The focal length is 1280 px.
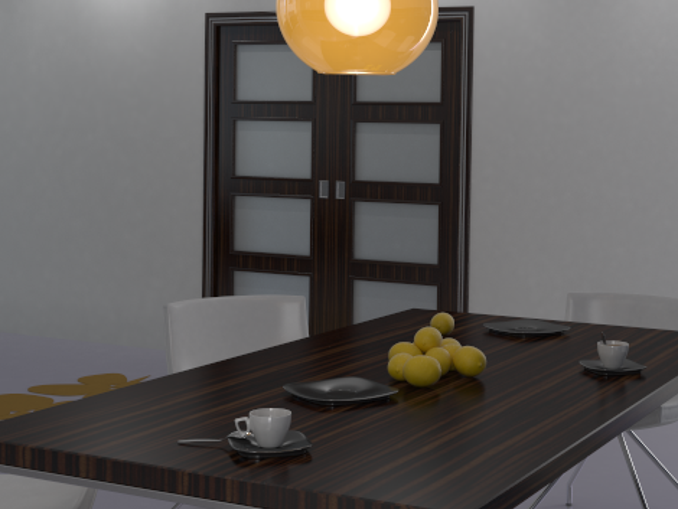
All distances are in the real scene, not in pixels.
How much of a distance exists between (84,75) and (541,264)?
3.26 m

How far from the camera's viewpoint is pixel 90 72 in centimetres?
816

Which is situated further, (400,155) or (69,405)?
(400,155)

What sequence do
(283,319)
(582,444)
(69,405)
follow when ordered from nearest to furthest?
(582,444), (69,405), (283,319)

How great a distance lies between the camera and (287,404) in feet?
9.58

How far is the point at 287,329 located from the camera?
14.9 ft

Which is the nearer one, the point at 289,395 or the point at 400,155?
the point at 289,395

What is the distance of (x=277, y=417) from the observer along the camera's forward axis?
2484 millimetres

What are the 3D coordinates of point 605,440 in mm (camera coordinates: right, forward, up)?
(569, 2729, -398)

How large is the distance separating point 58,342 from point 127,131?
1.41m

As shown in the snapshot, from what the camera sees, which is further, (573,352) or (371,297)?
(371,297)

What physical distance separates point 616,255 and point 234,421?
4142mm

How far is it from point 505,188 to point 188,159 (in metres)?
2.09

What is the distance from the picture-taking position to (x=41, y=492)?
11.0ft

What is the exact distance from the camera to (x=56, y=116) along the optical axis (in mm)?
8324

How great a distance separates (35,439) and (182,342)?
1766mm

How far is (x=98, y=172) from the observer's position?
819 cm

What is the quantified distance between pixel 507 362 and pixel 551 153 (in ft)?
11.2

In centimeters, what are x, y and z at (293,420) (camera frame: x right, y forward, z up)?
(-9, 277, -35)

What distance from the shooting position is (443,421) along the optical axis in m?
2.75

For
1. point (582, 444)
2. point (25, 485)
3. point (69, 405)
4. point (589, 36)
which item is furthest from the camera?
point (589, 36)

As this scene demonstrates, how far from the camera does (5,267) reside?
864cm

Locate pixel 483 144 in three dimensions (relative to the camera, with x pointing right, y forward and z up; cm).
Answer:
(78, 686, 59)
